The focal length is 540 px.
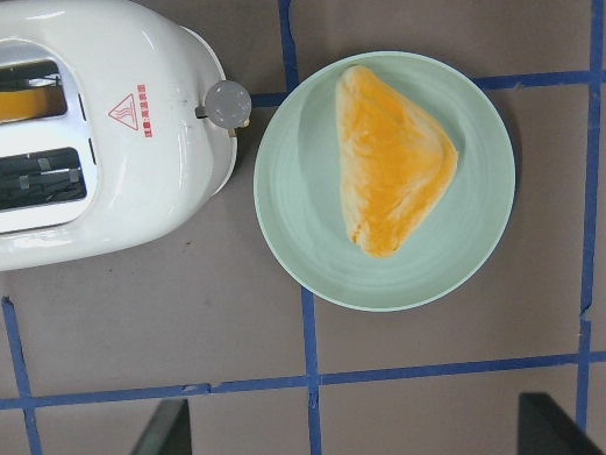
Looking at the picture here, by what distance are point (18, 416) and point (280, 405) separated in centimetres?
22.5

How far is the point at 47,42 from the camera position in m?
0.251

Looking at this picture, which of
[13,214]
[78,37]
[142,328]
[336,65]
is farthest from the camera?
[142,328]

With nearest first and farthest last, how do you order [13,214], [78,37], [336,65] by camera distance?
[78,37] → [13,214] → [336,65]

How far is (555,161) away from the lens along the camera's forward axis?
423 millimetres

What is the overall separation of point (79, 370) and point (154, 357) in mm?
64

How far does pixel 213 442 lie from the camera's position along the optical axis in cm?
47.7

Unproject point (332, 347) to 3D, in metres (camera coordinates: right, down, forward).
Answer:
(0.025, 0.101, 0.458)

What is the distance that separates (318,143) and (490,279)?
0.601 feet

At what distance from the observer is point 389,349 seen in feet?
1.508

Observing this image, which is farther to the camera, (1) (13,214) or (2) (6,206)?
(2) (6,206)

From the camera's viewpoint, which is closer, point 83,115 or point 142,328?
point 83,115

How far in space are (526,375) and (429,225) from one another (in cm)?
16.5

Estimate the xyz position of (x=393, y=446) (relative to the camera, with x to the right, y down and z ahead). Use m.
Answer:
(0.080, 0.194, 0.481)

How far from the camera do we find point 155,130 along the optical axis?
10.24 inches

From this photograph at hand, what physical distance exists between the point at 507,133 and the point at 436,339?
0.594 feet

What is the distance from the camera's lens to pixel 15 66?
25.8cm

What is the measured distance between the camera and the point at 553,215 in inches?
17.07

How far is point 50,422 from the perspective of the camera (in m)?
0.471

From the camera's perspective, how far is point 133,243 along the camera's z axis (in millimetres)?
280

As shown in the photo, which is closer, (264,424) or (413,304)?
(413,304)

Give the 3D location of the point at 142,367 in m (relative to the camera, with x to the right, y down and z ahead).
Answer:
(-0.135, 0.117, 0.459)

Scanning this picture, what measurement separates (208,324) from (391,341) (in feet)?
0.506
